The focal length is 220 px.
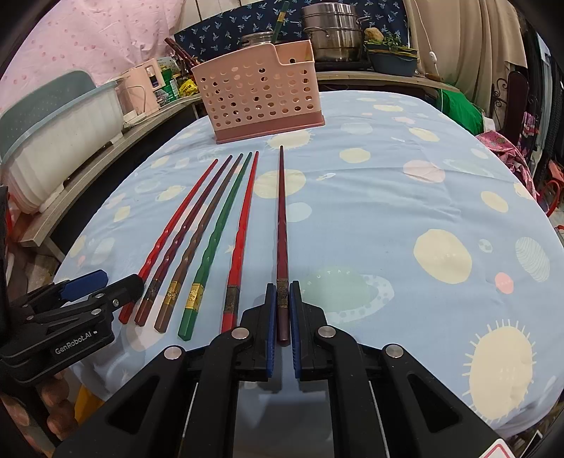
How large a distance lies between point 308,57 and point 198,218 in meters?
0.297

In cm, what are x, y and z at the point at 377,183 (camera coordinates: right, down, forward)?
(8.6, -4.9, 18.4)

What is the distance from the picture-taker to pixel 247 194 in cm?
20.7

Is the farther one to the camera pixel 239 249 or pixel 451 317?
pixel 239 249

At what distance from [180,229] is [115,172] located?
2.067 ft

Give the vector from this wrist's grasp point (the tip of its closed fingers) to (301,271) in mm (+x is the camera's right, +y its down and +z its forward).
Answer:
(10, -14, 10)

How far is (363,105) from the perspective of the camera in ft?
1.202

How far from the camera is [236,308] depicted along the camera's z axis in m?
0.127

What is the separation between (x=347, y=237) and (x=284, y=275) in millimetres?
53

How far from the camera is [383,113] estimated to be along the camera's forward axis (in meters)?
0.318

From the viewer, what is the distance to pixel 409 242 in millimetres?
135

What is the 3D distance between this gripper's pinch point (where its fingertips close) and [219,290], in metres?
0.045

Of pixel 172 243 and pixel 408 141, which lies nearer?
pixel 172 243

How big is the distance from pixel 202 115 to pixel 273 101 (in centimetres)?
72.1

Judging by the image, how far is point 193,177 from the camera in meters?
0.270

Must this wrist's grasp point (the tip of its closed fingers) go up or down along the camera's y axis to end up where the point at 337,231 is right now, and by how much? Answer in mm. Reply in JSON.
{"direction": "up", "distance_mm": 40}

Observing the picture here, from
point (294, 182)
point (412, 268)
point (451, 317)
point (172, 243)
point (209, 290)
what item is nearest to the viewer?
point (451, 317)

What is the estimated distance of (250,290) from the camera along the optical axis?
0.136m

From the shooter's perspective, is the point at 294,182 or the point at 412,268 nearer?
the point at 412,268

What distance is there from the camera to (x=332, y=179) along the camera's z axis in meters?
0.200

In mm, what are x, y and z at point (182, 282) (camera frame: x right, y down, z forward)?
(-76, 34, 150)

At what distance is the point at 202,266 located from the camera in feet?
0.504

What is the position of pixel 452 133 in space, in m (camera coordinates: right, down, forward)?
(0.274, -0.168, 0.244)

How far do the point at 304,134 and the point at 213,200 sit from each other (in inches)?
6.56

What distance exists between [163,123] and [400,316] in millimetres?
877

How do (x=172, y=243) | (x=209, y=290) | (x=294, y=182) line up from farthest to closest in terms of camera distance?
(x=294, y=182)
(x=172, y=243)
(x=209, y=290)

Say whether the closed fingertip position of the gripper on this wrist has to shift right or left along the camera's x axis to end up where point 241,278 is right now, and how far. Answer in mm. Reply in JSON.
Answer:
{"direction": "left", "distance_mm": 29}
